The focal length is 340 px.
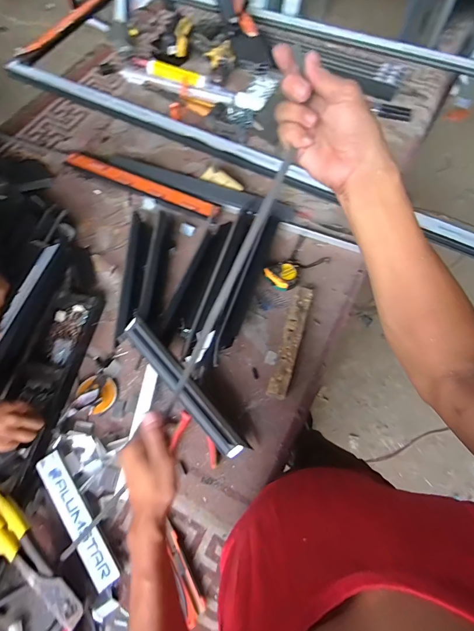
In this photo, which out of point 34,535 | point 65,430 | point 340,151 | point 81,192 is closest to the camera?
point 340,151

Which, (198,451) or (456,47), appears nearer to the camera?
(198,451)

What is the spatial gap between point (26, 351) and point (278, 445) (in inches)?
22.07

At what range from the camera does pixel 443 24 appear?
1.912 m

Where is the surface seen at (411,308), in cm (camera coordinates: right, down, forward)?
(18.3, -0.8, 35.3)

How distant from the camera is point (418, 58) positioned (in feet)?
3.652

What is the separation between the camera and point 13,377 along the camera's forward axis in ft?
2.244

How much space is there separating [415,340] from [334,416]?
3.433 feet

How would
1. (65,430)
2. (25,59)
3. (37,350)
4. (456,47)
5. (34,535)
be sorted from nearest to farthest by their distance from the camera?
(34,535) → (65,430) → (37,350) → (25,59) → (456,47)

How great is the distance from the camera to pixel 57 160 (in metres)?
0.967

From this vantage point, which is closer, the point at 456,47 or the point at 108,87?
the point at 108,87

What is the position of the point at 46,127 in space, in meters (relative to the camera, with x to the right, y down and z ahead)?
(-0.567, -0.562, 1.009)

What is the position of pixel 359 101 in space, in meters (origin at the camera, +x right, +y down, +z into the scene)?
(0.112, -0.196, 0.309)

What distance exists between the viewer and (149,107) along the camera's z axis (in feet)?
3.408

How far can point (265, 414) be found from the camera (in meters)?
0.697

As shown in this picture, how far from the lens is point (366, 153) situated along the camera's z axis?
323 mm

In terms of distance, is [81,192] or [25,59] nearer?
[81,192]

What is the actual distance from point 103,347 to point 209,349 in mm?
246

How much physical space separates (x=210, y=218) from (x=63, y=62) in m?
1.620

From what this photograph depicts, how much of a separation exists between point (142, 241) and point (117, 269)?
94 mm

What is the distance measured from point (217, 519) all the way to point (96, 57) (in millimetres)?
1414

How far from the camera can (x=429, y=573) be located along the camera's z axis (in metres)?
0.202

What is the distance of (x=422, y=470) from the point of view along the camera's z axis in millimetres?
1232
